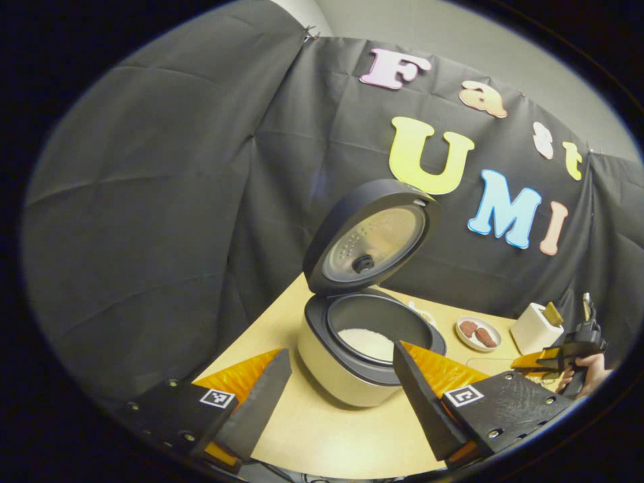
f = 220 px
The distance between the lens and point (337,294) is 41.4 centimeters.
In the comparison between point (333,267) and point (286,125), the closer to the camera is point (333,267).
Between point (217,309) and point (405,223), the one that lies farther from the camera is point (217,309).
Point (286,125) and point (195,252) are 66.0 centimeters apart.
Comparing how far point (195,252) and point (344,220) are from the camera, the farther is point (195,252).
